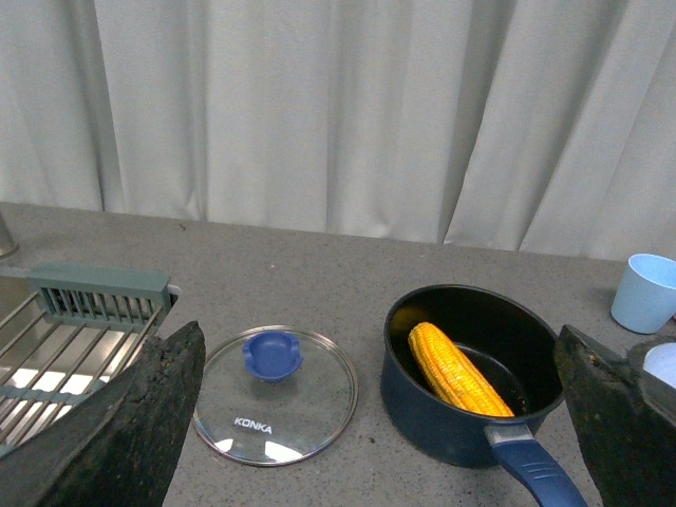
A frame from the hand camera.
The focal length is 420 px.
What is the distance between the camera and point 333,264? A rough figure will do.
Around 64 centimeters.
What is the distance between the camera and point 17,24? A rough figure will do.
Around 57 centimeters.
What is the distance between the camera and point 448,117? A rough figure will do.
Around 58 centimeters.
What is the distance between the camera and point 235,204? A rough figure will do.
Around 70 centimeters.
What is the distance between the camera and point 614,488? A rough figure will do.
Around 8 centimeters.
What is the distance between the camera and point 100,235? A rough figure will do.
Around 67 centimeters.
